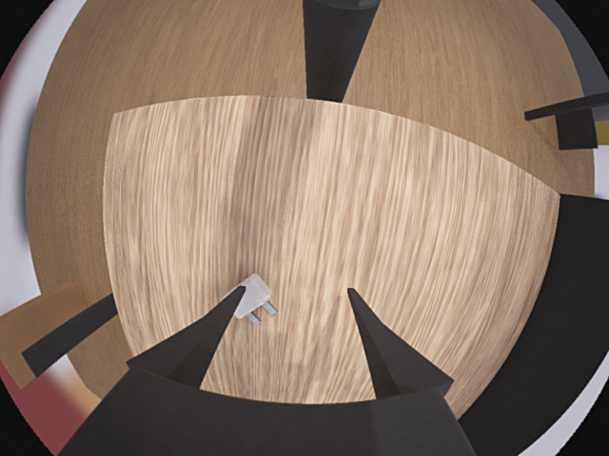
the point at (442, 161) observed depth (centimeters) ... 16.9
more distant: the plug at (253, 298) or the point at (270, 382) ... point at (270, 382)
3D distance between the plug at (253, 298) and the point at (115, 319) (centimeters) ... 220.0
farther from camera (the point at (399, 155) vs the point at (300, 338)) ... point at (300, 338)
